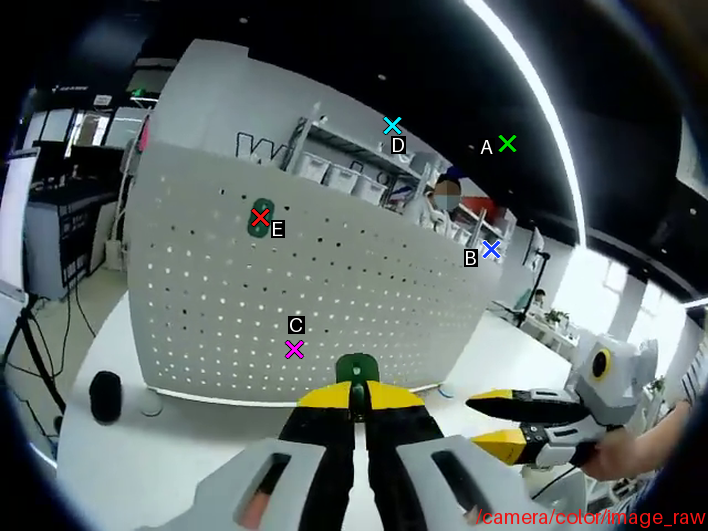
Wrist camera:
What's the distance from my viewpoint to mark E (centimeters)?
24 cm.
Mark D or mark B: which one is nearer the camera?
Mark D.
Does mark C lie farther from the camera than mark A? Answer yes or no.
No.
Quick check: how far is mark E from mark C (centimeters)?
20 cm.
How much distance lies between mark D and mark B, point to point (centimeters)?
276 cm.
